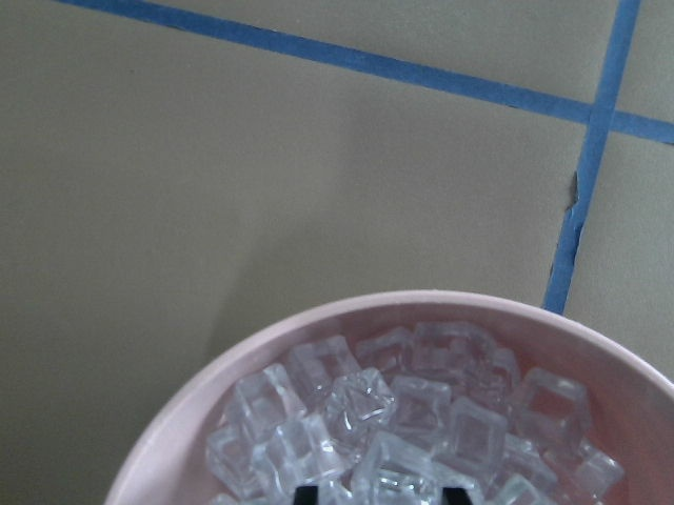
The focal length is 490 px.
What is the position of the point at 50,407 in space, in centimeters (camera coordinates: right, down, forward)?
(-14.3, 7.8, 24.2)

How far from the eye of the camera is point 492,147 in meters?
0.235

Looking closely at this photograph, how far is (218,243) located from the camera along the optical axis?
0.787 feet

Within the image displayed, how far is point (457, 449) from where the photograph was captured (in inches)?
7.04

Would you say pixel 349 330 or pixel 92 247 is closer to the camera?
pixel 349 330

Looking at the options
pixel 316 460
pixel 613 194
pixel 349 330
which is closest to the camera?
pixel 316 460

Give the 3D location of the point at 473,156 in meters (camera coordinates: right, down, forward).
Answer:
(0.065, -0.046, 0.235)

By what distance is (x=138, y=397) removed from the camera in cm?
24.0

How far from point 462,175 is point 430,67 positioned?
0.055 metres

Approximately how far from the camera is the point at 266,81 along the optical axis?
0.241 m

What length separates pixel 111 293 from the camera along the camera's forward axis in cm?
24.2

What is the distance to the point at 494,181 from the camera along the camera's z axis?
0.234 metres

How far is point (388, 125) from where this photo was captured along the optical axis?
23.7 centimetres

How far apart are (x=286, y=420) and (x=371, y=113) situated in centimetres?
14.7

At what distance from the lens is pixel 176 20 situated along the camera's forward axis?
0.799ft

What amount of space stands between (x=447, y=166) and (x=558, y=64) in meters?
0.073

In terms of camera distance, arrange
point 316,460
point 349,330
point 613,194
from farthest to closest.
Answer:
1. point 613,194
2. point 349,330
3. point 316,460

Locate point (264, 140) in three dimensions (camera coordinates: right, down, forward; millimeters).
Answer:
(-36, -55, 240)

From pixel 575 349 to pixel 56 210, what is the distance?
240 mm

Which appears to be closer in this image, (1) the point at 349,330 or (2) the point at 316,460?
(2) the point at 316,460

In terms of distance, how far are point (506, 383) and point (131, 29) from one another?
0.241 metres

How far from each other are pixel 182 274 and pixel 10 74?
0.447 ft

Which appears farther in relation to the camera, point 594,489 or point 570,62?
point 570,62
